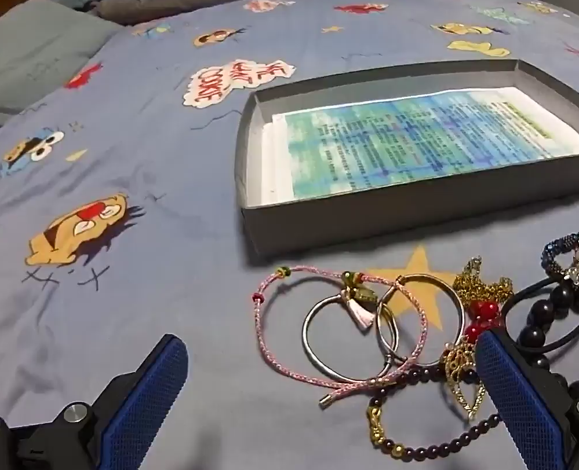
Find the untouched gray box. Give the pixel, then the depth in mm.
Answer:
[448, 206], 188 mm

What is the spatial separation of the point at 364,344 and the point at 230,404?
0.070m

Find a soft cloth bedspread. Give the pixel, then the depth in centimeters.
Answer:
[99,316], 19.2 centimeters

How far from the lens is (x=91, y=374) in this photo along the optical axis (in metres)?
0.168

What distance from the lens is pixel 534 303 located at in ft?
0.511

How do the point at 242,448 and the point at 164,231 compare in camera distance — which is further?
the point at 164,231

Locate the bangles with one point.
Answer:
[332, 334]

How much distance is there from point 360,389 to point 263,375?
0.046m

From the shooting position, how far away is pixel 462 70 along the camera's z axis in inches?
12.26

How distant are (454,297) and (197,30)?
83.2cm

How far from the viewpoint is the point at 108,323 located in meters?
0.188

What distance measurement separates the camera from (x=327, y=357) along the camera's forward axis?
163 millimetres

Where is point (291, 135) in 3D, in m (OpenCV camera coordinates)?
(0.000, -0.088, 0.308)

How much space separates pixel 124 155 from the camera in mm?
345

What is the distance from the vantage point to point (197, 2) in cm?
97.4

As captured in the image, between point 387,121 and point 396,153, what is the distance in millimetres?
55

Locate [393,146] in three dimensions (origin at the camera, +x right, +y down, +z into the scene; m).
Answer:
(0.081, -0.070, 0.268)

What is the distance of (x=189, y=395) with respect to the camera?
0.157 m

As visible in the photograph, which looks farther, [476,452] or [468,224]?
[468,224]

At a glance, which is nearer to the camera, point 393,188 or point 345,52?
point 393,188
